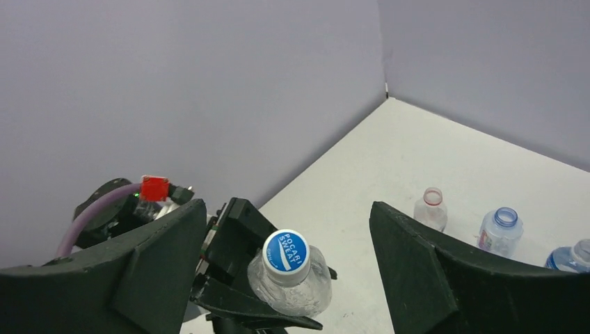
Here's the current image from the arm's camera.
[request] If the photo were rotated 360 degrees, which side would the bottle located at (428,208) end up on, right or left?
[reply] right
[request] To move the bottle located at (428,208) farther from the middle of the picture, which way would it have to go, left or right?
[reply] right
